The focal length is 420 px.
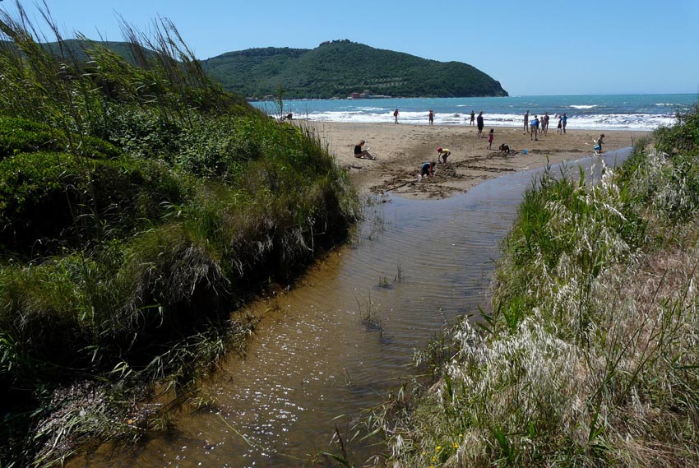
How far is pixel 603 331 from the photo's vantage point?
2.91 meters

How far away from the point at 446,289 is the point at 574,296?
2.30 metres

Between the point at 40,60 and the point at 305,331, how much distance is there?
4111mm

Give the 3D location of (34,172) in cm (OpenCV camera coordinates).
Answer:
(-350, -69, 464)

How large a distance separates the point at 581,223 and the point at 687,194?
4.42 ft

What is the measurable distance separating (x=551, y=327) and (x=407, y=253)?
3859mm

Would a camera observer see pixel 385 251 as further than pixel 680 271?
Yes

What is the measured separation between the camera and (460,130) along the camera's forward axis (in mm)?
28750

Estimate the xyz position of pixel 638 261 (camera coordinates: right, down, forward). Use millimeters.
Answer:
(2626, 254, 3781)

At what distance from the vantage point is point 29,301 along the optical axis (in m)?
3.46

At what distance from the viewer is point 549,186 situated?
250 inches

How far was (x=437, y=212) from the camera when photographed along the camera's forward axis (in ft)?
31.0

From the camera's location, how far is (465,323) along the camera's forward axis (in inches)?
156

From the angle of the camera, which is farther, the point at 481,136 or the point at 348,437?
the point at 481,136

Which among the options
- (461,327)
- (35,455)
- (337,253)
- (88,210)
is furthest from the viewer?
(337,253)

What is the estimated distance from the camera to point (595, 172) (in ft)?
40.0

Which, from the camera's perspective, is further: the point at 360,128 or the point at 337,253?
the point at 360,128

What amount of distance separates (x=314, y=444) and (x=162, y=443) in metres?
1.16

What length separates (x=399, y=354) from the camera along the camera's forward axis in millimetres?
4223

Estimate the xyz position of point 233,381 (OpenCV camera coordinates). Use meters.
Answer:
(-1.09, 1.38, 3.90)

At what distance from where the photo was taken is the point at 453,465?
2.36m

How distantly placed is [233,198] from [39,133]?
2.58 metres

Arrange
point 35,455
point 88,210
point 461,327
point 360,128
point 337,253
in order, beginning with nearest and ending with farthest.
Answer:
point 35,455, point 461,327, point 88,210, point 337,253, point 360,128
